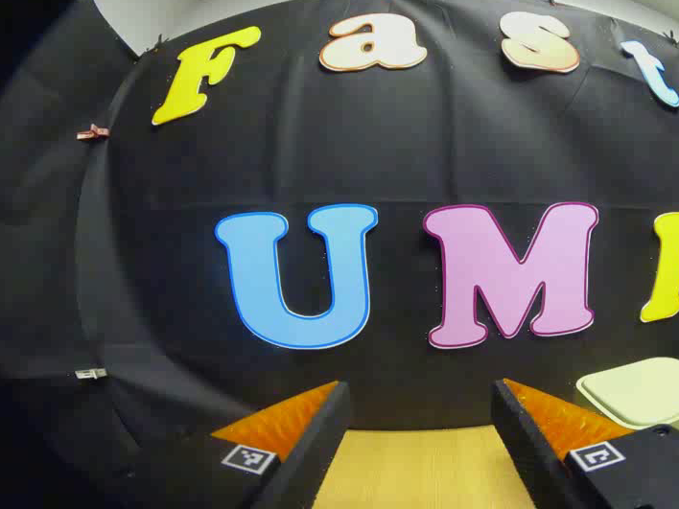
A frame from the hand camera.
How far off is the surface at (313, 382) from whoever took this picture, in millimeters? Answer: Approximately 612 mm.
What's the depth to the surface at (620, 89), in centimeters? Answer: Approximately 38.5 cm.
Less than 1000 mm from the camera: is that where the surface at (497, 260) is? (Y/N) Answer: Y.
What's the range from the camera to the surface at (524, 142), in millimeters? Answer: Approximately 491 mm.
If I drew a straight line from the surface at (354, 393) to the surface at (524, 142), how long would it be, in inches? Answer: Approximately 27.4 in.
